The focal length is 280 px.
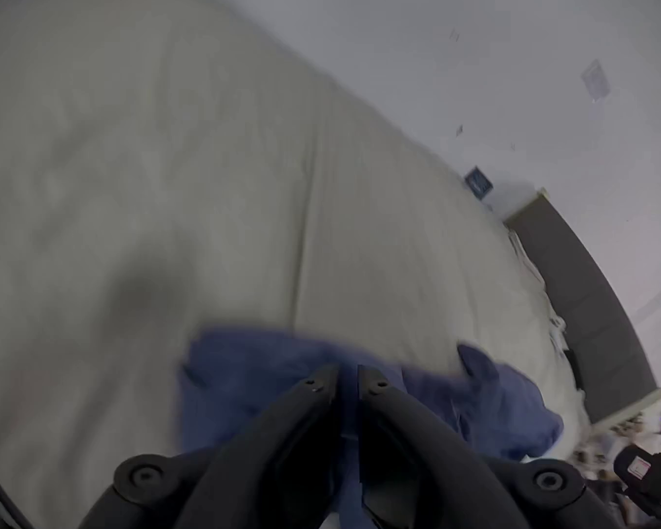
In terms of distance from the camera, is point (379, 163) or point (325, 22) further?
point (325, 22)

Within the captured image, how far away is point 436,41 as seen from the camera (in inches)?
30.93

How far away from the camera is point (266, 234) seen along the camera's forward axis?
0.20m

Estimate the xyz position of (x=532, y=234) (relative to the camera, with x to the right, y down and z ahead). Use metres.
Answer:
(0.993, -0.137, 1.117)

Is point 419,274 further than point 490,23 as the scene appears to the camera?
No

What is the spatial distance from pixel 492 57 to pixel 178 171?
125.9 centimetres

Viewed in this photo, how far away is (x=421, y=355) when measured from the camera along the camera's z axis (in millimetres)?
250

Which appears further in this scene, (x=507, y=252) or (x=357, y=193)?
(x=507, y=252)

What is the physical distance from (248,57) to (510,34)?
1.11 meters

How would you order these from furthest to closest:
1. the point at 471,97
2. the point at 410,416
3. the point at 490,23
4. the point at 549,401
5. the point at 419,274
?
1. the point at 471,97
2. the point at 490,23
3. the point at 549,401
4. the point at 419,274
5. the point at 410,416

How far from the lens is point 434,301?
323mm

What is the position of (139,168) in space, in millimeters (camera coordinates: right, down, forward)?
(-130, -61, 151)

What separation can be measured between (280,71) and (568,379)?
1.10 meters

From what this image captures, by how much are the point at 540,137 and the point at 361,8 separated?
3.434ft

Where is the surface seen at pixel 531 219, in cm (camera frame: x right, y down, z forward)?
(103.1, -21.9, 116.0)

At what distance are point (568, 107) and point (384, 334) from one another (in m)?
1.52

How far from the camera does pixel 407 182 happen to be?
0.50 meters

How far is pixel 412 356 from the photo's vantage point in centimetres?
24.3

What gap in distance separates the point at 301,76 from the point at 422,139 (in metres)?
0.83

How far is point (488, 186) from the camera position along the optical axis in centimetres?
126.5

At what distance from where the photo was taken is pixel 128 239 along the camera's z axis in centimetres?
13.1

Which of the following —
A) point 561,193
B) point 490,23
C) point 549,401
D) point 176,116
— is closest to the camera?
point 176,116

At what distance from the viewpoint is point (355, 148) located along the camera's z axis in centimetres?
42.2
